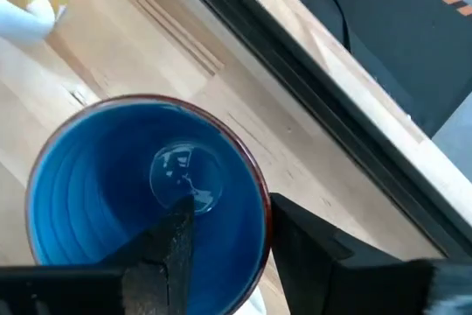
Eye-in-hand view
1. Is the separation between the blue mug @ 143,151 and the tool tip below 4 cm? Return a boolean.
false
